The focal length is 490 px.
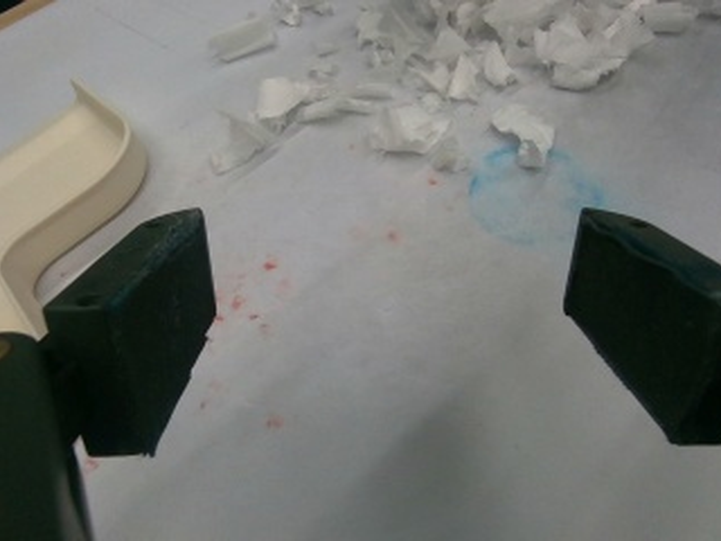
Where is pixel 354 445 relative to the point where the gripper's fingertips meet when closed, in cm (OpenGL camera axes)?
(-0.7, -5.3, -2.9)

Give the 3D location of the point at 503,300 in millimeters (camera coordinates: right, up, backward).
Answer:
(45, -10, -153)

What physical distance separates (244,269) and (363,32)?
0.503 ft

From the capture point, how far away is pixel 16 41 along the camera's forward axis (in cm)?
34.0

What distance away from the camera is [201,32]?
11.56 inches

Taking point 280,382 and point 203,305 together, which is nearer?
point 203,305

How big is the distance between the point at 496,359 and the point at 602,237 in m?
0.06

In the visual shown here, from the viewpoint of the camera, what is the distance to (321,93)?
23.3 centimetres

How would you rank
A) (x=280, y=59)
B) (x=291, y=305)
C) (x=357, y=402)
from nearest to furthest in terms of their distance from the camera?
(x=357, y=402) < (x=291, y=305) < (x=280, y=59)

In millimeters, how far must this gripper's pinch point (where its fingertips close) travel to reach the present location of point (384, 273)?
60

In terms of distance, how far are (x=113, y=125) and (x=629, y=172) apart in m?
0.22

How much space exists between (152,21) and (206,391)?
0.27 m

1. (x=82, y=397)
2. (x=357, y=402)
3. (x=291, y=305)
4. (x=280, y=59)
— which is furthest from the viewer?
(x=280, y=59)

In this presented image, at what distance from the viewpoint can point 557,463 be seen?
124 millimetres

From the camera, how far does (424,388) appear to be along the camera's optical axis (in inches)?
5.57

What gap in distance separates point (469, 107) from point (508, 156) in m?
0.03

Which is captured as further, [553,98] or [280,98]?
[280,98]

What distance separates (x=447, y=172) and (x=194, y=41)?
0.19 m

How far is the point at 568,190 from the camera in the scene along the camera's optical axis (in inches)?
6.78

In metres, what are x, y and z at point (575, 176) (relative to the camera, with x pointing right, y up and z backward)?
(0.078, 0.034, -0.175)

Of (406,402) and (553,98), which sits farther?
(553,98)

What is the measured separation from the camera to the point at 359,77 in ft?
0.77

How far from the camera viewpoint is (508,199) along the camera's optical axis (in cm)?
17.5

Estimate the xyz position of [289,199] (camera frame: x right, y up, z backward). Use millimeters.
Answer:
(-28, 28, -197)

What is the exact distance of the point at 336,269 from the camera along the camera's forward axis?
17.2cm

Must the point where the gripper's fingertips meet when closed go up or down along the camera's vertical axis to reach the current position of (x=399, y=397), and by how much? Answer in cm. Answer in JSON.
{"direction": "down", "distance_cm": 4.1}

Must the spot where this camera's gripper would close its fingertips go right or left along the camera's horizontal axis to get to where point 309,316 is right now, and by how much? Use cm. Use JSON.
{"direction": "left", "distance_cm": 2.3}
